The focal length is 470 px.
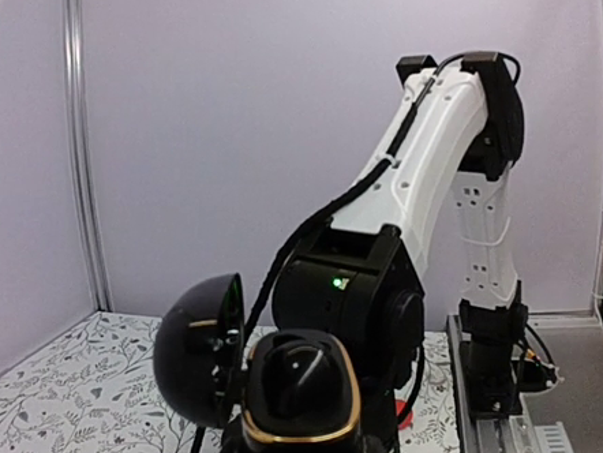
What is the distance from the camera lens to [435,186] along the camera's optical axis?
0.294 m

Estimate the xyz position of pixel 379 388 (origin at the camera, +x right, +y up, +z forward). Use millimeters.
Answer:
(44, -90, 246)

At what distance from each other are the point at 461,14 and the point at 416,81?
445mm

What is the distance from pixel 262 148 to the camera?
0.822 meters

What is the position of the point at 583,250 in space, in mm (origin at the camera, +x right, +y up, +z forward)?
(505, -44, 731)

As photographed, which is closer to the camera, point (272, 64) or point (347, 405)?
point (347, 405)

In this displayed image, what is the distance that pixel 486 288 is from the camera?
51.5cm

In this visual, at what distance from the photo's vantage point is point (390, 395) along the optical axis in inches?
10.78

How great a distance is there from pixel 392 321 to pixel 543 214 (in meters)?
0.629

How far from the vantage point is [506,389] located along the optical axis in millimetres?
551

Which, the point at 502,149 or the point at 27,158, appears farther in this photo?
the point at 27,158

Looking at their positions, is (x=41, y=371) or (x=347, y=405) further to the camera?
(x=41, y=371)

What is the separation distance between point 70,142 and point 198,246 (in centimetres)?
35.4

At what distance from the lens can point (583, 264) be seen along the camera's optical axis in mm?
737

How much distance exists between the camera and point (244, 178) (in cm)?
84.2

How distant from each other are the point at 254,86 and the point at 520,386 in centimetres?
64.7

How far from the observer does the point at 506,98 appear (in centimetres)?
35.8
